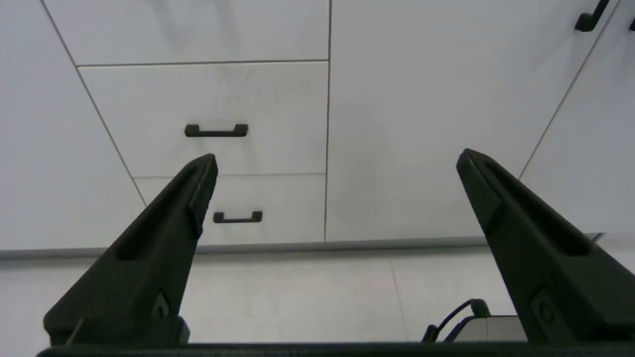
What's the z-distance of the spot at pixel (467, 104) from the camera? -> Close to 0.539m.
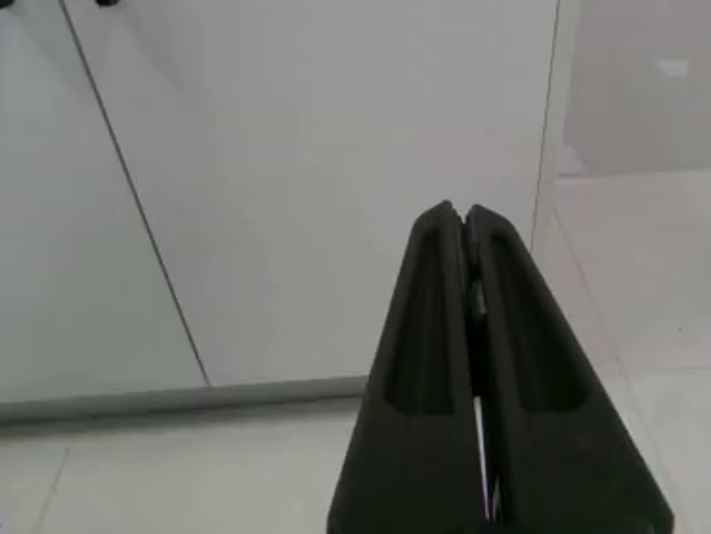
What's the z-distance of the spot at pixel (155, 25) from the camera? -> Close to 0.499m.
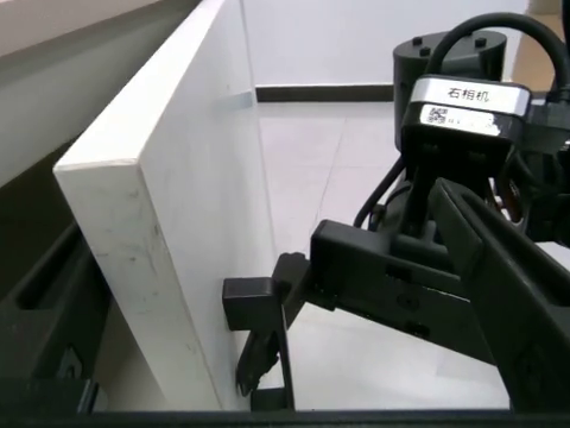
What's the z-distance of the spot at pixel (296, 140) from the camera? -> Close to 1.512m.
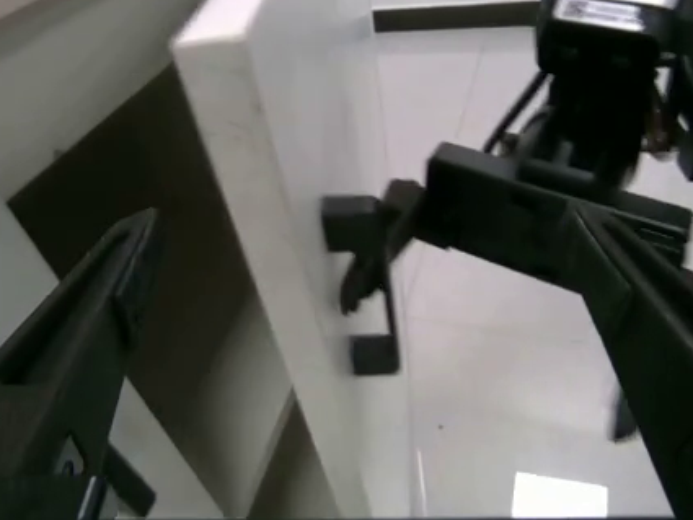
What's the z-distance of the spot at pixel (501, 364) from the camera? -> Close to 0.915m.
